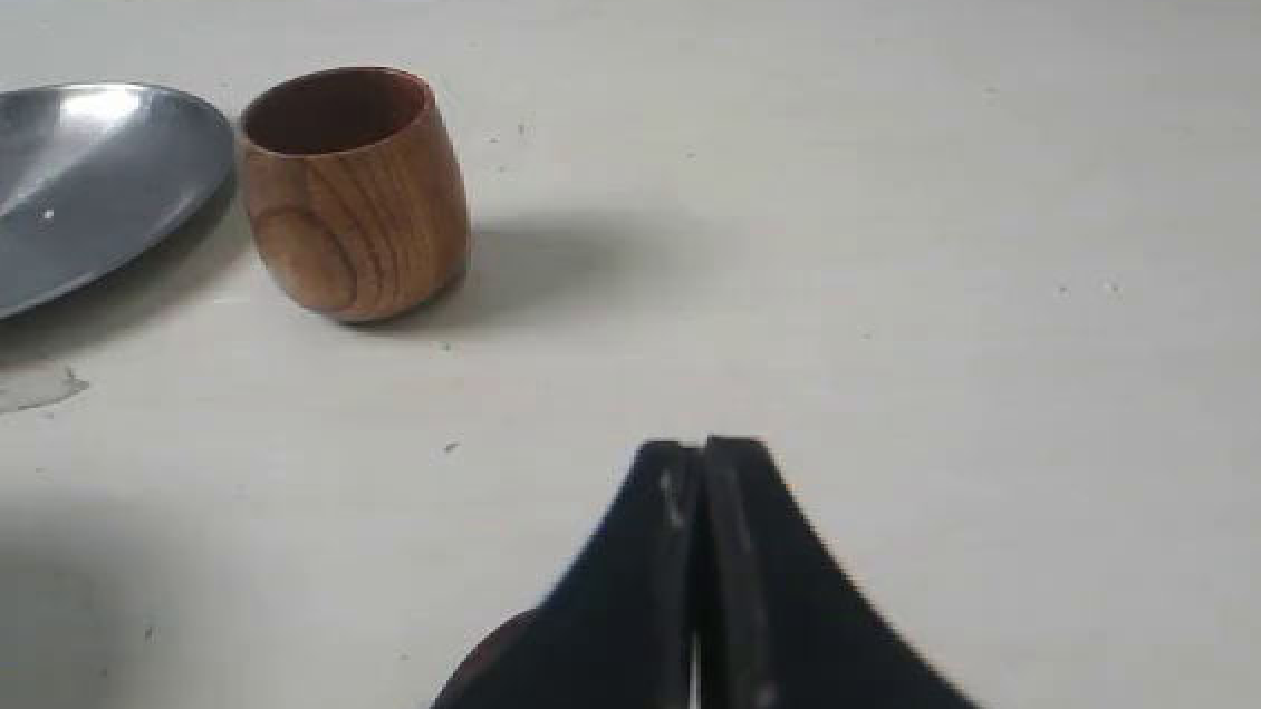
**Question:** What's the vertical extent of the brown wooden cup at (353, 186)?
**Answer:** Around 7.7 cm.

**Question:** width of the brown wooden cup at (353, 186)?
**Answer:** Around 7.2 cm.

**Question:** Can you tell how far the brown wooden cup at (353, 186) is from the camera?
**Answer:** Around 36.0 cm.

